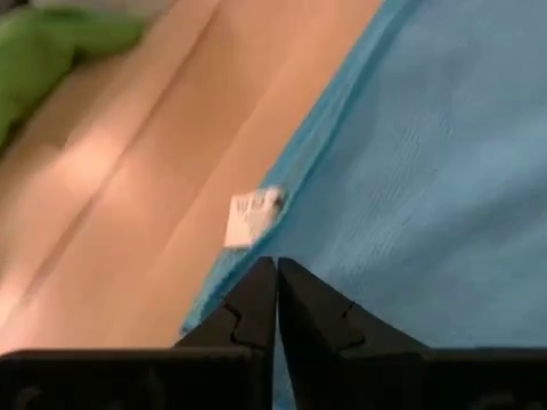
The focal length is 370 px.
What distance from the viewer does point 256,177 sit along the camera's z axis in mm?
147

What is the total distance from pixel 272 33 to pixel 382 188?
95 mm

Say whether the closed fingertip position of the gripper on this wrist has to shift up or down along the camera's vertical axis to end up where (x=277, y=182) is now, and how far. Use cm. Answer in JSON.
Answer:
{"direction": "up", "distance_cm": 2.8}

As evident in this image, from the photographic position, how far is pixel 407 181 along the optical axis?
0.13m

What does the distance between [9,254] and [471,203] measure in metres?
0.20

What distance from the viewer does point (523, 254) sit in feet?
0.37

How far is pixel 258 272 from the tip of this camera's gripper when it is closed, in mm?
17

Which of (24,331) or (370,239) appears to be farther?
(24,331)

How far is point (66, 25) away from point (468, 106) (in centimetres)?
18.8

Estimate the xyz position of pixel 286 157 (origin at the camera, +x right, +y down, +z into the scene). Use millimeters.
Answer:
(5, -18, 145)

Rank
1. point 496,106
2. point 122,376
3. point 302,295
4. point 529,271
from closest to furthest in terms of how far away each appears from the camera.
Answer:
point 122,376 < point 302,295 < point 529,271 < point 496,106

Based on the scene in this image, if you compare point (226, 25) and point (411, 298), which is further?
point (226, 25)

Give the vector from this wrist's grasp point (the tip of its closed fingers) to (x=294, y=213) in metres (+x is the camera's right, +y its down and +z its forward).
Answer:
(0.007, -0.017, 0.025)

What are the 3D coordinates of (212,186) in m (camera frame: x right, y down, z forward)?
(-0.025, -0.008, 0.151)

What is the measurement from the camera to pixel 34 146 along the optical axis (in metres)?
0.19

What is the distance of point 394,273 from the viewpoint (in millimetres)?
119

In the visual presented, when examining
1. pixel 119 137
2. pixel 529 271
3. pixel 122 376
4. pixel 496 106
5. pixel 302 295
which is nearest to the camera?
pixel 122 376

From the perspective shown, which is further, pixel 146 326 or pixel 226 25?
pixel 226 25

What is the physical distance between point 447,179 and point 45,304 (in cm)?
16.5

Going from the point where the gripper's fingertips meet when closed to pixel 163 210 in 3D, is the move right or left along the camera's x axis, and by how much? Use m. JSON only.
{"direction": "left", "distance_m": 0.047}

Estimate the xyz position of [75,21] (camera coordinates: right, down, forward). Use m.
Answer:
(-0.103, -0.096, 0.183)

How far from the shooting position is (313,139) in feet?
0.47

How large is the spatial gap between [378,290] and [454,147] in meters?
0.06

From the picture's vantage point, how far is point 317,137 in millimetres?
143

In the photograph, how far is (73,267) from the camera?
15.3cm

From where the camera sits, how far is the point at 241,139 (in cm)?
15.6

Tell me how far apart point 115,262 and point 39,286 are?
4.0cm
